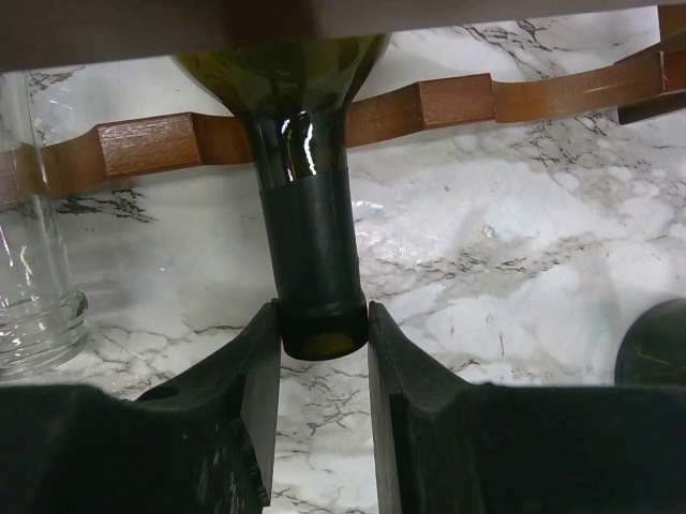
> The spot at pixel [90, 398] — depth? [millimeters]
approx. 41 millimeters
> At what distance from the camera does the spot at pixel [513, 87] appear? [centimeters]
approx. 16 centimeters
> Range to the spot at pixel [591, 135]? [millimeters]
approx. 195 millimeters
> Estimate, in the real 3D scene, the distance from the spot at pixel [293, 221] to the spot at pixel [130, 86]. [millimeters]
approx. 88 millimeters
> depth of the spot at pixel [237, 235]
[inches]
approx. 6 inches
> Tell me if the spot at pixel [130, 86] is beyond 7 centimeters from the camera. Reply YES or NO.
YES
